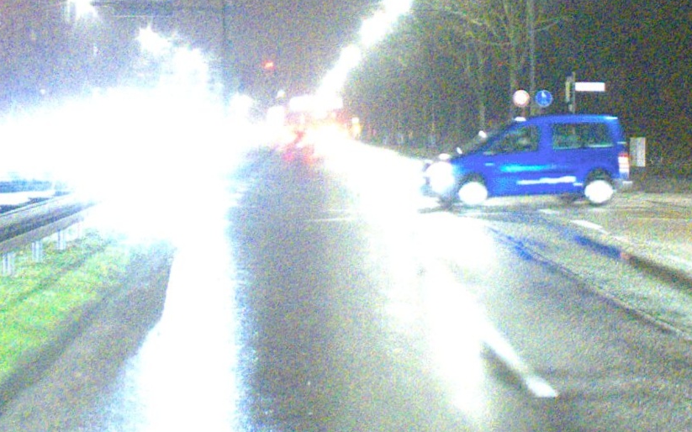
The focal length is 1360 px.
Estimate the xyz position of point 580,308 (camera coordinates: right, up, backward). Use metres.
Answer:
(2.15, -0.81, -12.51)

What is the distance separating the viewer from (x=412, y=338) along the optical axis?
1059 cm

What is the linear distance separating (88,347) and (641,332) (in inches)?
168

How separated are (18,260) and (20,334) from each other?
330cm

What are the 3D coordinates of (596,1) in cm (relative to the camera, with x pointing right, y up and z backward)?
(1022, 836, -5504)

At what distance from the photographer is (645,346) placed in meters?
10.3

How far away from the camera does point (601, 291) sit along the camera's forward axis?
1360 cm

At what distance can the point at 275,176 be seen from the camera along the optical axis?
4235 centimetres

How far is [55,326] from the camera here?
387 inches

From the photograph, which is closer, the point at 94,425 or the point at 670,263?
the point at 94,425

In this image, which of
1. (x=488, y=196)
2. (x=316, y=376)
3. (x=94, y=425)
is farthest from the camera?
(x=488, y=196)

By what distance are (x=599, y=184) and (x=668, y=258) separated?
35.3ft

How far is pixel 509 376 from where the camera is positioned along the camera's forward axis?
9.04 metres

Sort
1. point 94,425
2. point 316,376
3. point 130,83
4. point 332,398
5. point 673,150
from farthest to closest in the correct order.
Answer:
1. point 673,150
2. point 130,83
3. point 316,376
4. point 332,398
5. point 94,425

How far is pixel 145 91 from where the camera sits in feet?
137

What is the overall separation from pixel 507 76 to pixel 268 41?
45.8 ft

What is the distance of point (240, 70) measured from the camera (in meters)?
42.0

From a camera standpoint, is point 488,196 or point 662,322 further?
point 488,196

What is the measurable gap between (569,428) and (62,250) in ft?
28.5

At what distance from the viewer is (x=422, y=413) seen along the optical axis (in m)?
7.71

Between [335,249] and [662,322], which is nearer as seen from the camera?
[662,322]

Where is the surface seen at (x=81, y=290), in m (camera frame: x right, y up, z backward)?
(-2.27, -0.61, -11.66)

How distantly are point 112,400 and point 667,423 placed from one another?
3.19 m
